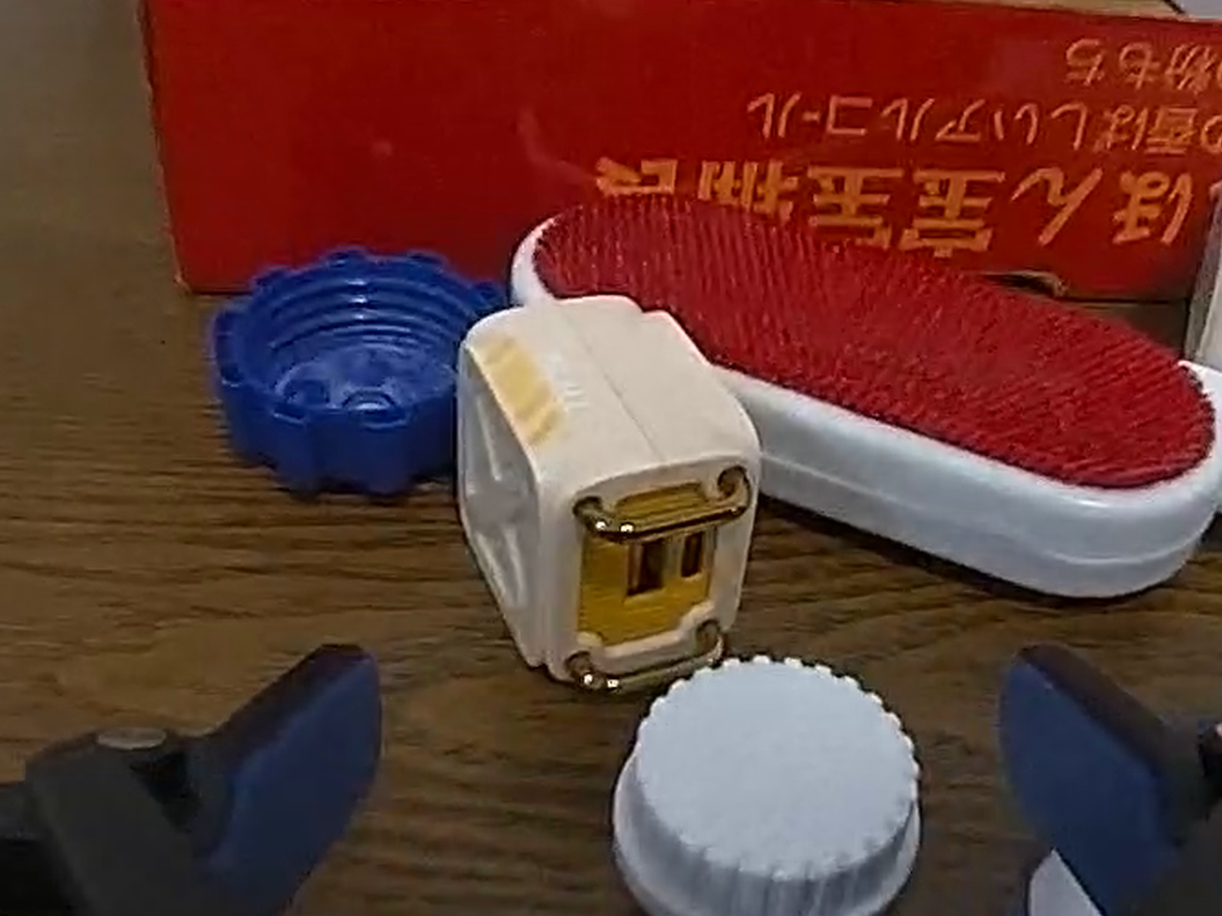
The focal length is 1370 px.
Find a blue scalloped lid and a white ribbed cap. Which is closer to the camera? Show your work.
Blue scalloped lid: at (338, 369), depth ≈ 22.4 cm
White ribbed cap: at (766, 834), depth ≈ 16.0 cm
Compare the depths: 16.0 < 22.4
Answer: white ribbed cap
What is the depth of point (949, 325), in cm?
23.5
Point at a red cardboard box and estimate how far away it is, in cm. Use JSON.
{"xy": [847, 138], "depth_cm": 26.9}
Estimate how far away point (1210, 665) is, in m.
0.208
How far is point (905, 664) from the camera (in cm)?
20.6
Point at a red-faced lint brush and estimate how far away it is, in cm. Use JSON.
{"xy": [883, 396], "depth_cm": 21.8}
